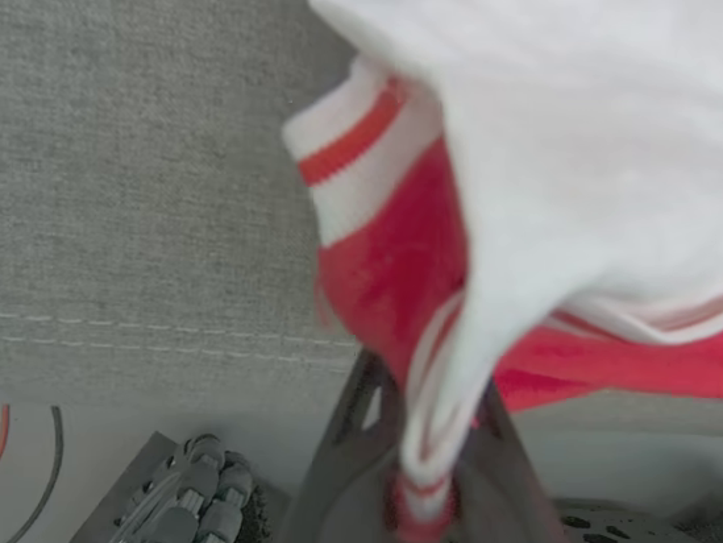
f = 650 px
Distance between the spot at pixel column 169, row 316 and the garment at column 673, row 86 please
Around 12.0 centimeters.
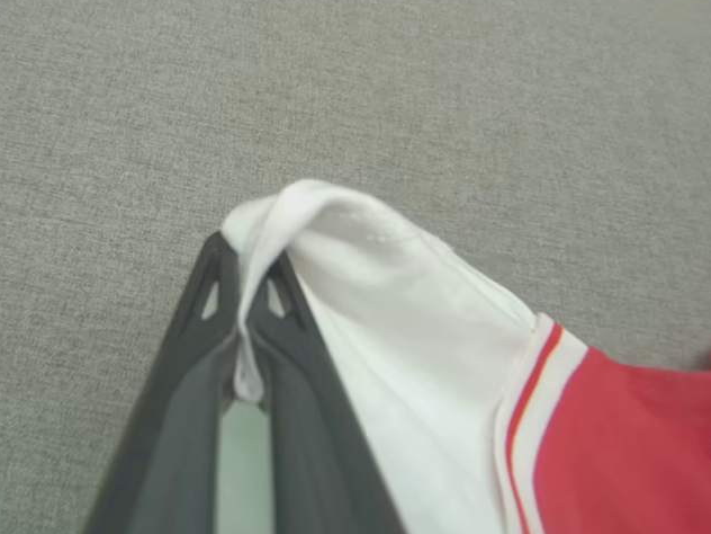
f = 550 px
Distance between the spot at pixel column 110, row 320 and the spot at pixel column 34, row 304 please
Around 2.4 centimeters.
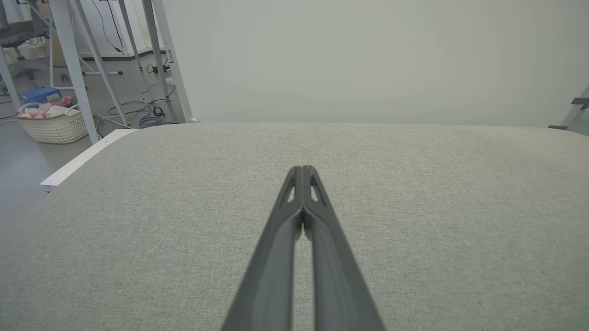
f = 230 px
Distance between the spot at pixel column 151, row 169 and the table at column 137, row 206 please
Around 7.8 centimeters.
